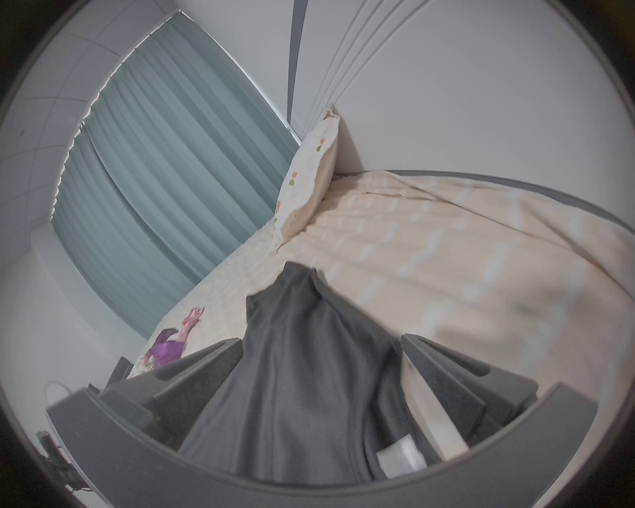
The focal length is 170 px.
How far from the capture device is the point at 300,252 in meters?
0.389

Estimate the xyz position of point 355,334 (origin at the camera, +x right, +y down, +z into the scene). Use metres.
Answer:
(0.036, 0.075, 0.149)

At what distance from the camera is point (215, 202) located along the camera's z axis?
1.302 meters

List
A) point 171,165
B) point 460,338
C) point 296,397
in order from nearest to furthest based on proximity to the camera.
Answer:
point 460,338
point 296,397
point 171,165

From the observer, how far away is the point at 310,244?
0.389 meters

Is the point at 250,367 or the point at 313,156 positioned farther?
the point at 313,156

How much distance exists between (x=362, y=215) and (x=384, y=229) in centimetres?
9.5

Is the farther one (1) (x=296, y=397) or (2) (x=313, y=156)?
(2) (x=313, y=156)

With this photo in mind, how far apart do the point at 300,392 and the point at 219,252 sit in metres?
1.614

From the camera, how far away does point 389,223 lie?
0.264m

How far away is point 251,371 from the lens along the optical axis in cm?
19.0

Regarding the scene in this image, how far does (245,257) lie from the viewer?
2.403 ft

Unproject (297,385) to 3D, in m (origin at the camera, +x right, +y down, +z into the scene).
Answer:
(-0.018, 0.127, 0.141)

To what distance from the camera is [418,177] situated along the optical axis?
276 mm

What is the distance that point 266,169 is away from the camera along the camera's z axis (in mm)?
1310

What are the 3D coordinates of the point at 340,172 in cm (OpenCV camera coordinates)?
(10.3, -35.5, 70.0)

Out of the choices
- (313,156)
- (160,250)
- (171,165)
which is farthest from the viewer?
(160,250)

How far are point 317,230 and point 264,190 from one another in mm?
1146

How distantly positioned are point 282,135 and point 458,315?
1.563 m

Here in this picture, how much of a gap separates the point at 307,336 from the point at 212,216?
59.95 inches

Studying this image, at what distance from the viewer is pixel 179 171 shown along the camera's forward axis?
3.672ft

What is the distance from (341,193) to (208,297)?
2.221ft
